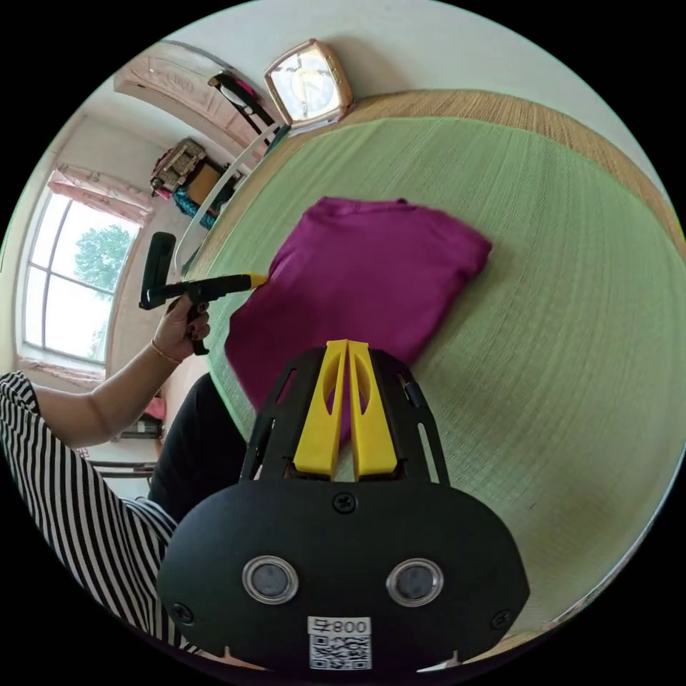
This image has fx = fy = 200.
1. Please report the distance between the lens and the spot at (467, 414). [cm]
13.5 cm.
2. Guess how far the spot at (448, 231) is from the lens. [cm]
15.2 cm.
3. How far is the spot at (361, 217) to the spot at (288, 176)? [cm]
33.7 cm.
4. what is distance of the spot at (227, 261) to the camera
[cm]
39.4 cm.
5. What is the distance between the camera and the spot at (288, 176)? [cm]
36.3 cm.
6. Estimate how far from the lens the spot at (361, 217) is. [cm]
20.7 cm.
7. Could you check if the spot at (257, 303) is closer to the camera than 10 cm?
No.
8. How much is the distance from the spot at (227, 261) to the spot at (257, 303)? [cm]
24.2 cm.
